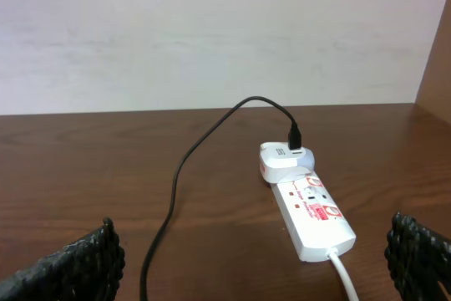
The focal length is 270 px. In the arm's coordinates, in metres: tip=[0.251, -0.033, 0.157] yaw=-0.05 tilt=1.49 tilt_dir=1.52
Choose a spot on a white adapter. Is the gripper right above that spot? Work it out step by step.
White adapter: pixel (285, 159)
Going straight down, the gripper lands: below the picture
Gap right in the picture: about 0.049 m
Gap up in the picture: about 0.230 m
Picture right, in the arm's axes = (cos(yaw), sin(yaw)) = (cos(-0.05), sin(-0.05)) = (0.999, -0.050)
Picture up, in the arm's axes = (-sin(yaw), cos(yaw)) = (0.050, 0.999)
Move = gap right * picture right + gap up * picture up = 0.049 * (0.999, -0.050) + 0.230 * (0.050, 0.999) = (0.060, 0.227) m
Goal = tip + move = (0.251, -0.033) + (0.060, 0.227) = (0.311, 0.194) m
Distance to move = sqrt(0.060^2 + 0.227^2) = 0.235 m
Lined up (within 0.02 m)? 0.235 >= 0.02, so no
